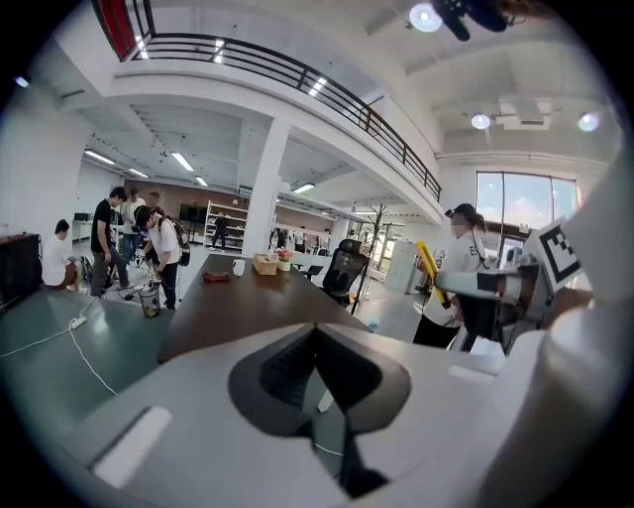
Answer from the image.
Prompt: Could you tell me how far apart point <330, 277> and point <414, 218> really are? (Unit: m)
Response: Approximately 4.621m.

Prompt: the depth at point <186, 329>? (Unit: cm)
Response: The camera is 35.9cm from point <186, 329>.

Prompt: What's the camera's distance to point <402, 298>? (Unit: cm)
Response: 377.9cm, roughly.

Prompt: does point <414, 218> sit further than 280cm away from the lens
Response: yes

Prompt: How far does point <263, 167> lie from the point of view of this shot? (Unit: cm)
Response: It's about 136.3cm away.

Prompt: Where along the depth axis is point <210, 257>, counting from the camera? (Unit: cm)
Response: It's roughly 111.4cm from the lens.

